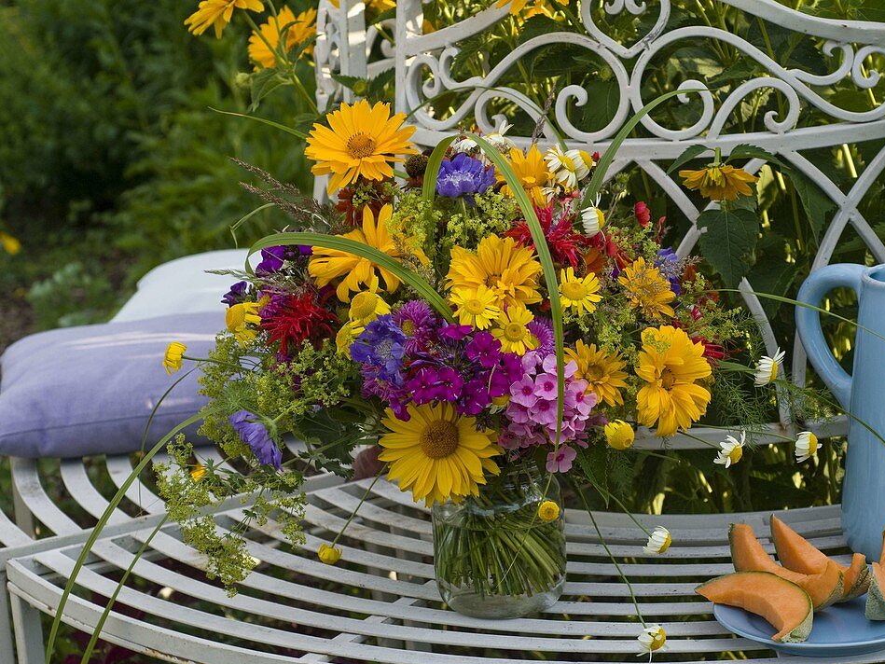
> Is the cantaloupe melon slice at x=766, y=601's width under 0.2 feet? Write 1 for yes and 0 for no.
1
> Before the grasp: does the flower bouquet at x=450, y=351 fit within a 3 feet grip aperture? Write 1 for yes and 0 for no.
1
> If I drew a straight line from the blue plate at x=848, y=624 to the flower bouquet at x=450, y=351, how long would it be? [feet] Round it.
~1 foot
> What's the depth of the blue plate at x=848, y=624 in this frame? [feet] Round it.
~4 feet
